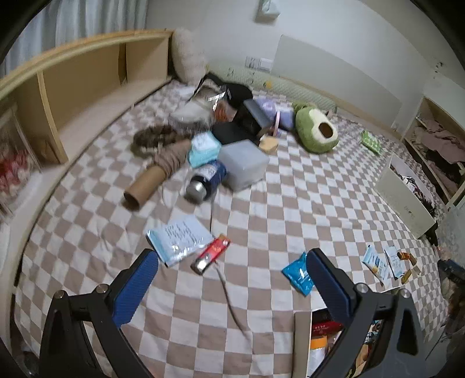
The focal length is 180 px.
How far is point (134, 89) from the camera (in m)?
0.63
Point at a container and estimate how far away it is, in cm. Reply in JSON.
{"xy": [246, 163], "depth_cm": 36.9}
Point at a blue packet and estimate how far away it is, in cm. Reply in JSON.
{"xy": [296, 271], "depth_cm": 28.2}
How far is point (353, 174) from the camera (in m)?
0.55
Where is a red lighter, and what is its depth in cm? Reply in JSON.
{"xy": [221, 242], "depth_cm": 29.7}
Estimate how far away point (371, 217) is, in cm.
42.0
